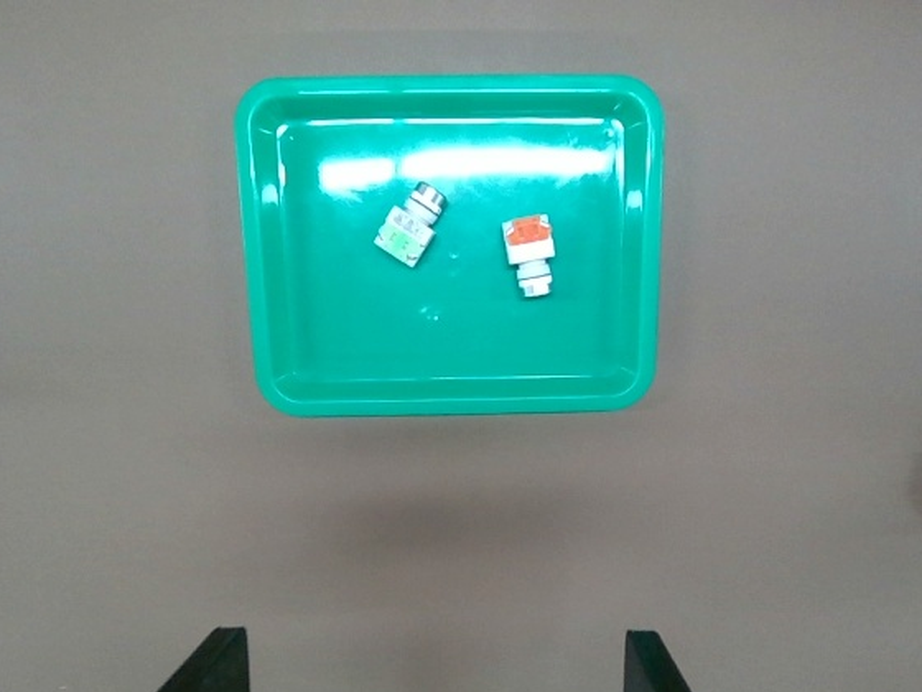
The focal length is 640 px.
Q1. What's the forward offset of the tray located at <450, 396> from the fingertips along the tool axis?
A1. Around 37.7 cm forward.

Q2. In the wrist camera, up or down from the end effector centerline, how far is the tray located at <450, 396>?
A2. 3.5 cm up relative to the gripper axis.

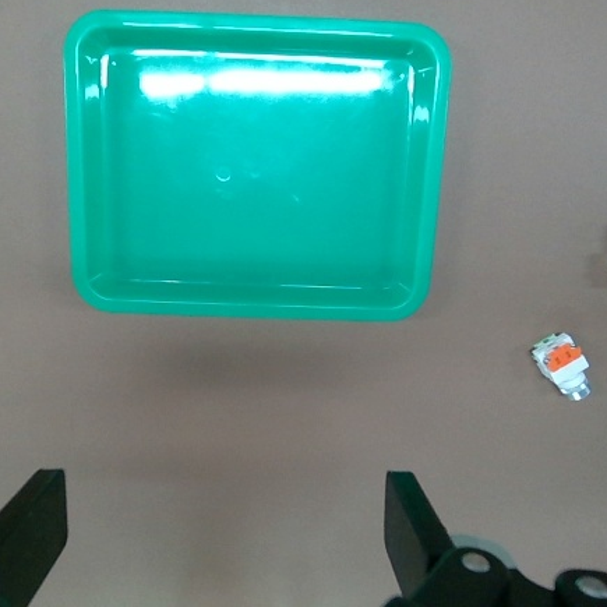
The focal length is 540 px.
Q3. What's the forward offset of the green tray located at <250, 24> from the fingertips along the tool axis?
A3. Around 30.8 cm forward.

Q4. In the wrist camera, up or down from the end effector centerline, how far is the green tray located at <250, 24>?
A4. 24.8 cm up relative to the gripper axis.

